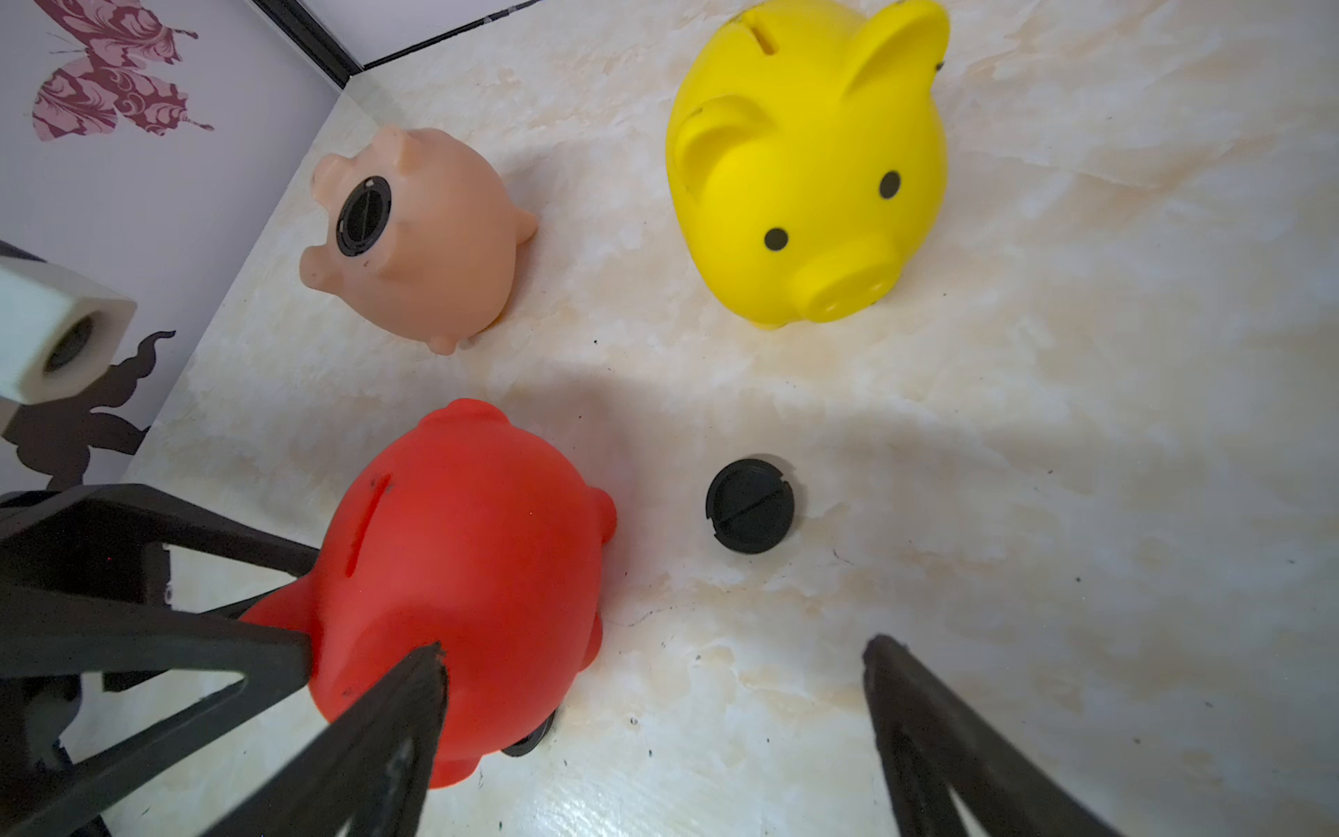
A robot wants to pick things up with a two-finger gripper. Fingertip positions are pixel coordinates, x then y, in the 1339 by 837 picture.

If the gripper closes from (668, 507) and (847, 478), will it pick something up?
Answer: Yes

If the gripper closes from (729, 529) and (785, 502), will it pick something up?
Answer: No

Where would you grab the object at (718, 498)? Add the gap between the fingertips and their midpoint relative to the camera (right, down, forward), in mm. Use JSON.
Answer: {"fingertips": [[706, 564], [796, 451]], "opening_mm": 60, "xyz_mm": [43, 42, 204]}

